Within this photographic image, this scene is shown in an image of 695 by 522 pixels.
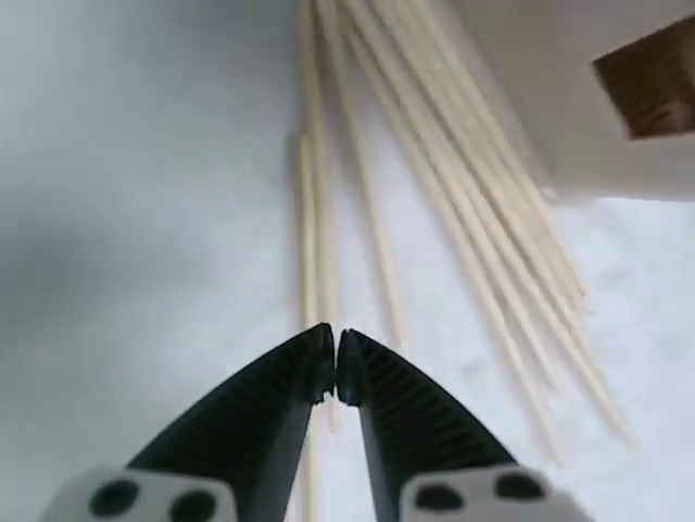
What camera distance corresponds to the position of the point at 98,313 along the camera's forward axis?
168mm

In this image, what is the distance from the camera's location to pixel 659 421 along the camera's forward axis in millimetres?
201

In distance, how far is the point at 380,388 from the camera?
10.7cm

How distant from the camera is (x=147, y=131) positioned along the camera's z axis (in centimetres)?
16.3

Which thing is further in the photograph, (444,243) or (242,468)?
(444,243)

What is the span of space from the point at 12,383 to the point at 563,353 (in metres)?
0.200

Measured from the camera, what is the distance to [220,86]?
6.49 inches

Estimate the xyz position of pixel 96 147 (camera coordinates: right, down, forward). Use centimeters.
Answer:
(-8.7, -3.7, 16.1)

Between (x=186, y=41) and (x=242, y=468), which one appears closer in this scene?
(x=242, y=468)

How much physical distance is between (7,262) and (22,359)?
0.109 ft

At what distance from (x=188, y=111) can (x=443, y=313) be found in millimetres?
115

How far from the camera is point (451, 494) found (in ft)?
0.245

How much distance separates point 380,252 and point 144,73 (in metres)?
0.099

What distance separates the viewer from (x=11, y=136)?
0.157m

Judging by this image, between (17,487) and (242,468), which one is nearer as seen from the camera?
(242,468)

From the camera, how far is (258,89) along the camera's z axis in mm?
166

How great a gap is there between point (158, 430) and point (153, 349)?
0.097 ft

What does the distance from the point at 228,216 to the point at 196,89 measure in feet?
0.142

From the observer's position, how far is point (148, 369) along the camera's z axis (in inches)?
6.78

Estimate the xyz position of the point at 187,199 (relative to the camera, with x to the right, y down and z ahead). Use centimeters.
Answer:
(-5.9, -2.1, 16.7)

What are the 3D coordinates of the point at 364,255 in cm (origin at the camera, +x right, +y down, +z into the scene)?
(0.2, -0.2, 17.8)
